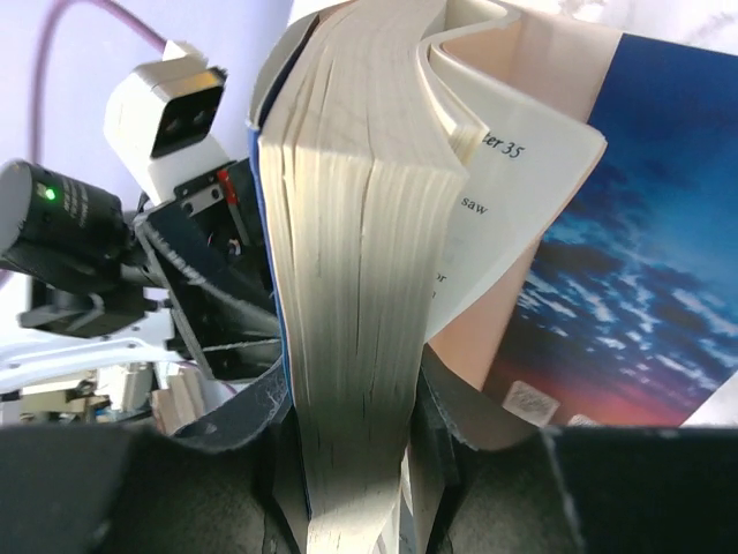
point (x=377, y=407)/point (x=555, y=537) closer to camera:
Point (x=555, y=537)
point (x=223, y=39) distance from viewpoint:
64.1 cm
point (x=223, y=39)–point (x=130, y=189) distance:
26.7 cm
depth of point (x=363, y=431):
10.0 cm
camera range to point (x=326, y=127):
7.2 cm
